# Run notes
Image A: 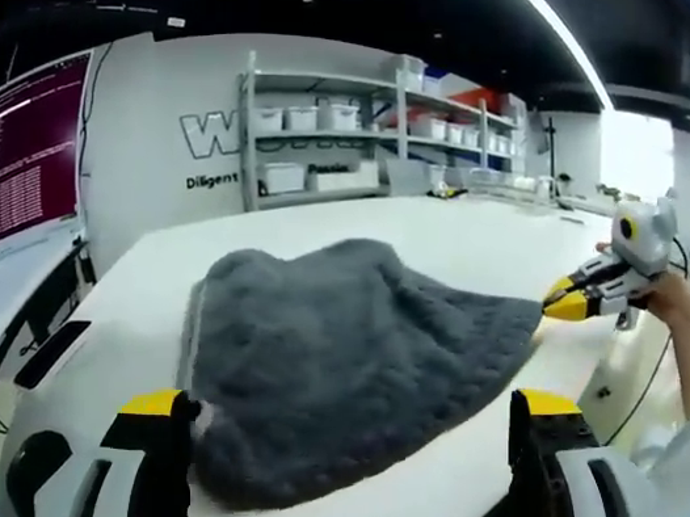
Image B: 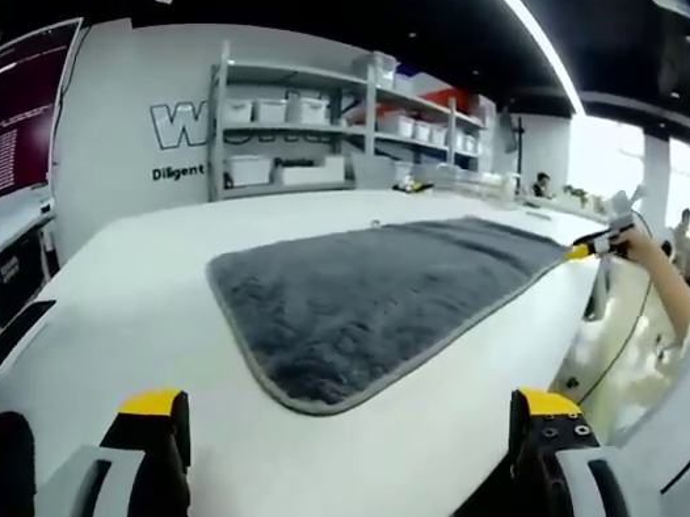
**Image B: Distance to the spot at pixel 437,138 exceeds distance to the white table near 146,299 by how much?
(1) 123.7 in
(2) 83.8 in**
(1)

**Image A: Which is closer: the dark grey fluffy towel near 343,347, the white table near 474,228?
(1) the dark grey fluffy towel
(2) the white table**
(1)

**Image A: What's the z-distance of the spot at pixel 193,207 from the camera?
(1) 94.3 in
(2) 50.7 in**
(1)

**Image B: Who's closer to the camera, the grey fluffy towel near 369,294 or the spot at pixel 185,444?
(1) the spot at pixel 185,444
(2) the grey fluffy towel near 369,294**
(1)

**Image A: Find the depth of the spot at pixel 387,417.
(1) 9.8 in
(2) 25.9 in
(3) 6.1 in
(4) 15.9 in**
(3)

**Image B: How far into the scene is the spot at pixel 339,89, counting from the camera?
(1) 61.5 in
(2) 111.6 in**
(2)

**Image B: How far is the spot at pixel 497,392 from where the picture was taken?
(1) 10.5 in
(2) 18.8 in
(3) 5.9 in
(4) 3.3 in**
(3)

